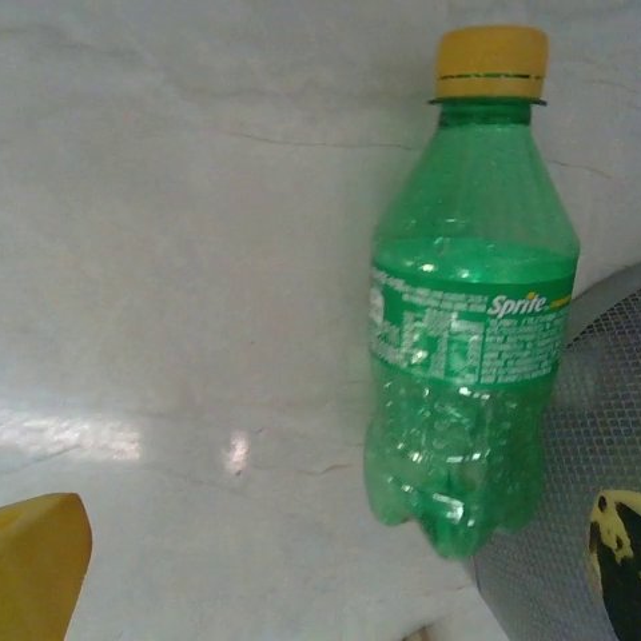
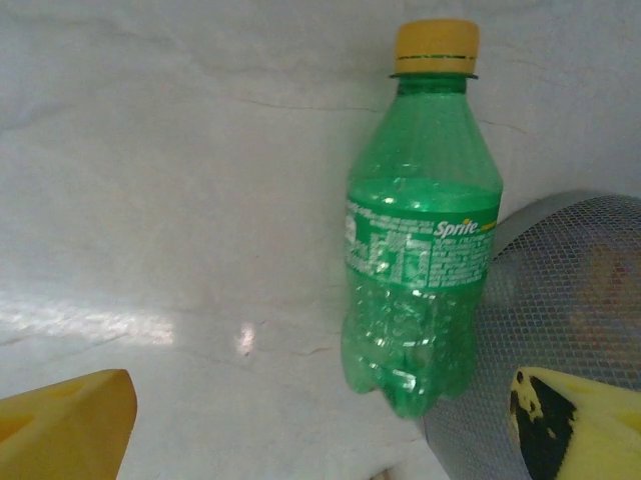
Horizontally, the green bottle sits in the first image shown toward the right.
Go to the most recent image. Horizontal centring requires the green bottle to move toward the left.
